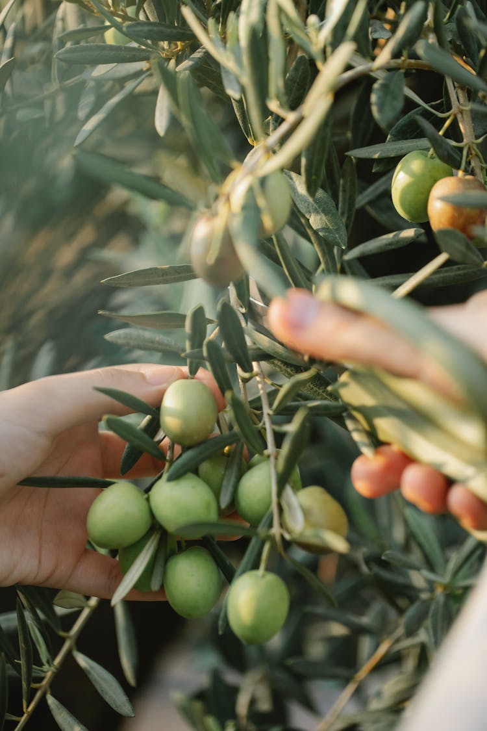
**the small unripe olive at column 257, row 606, width
[centimetres]**
Roughly 2 centimeters.

**the cluster of green olives at column 200, row 506, width
[centimetres]**
Roughly 8 centimeters.

**What is the Euclidean distance between the small unripe olive at column 257, row 606 and the cluster of green olives at column 200, row 506? [centimetres]**
Roughly 4 centimeters.

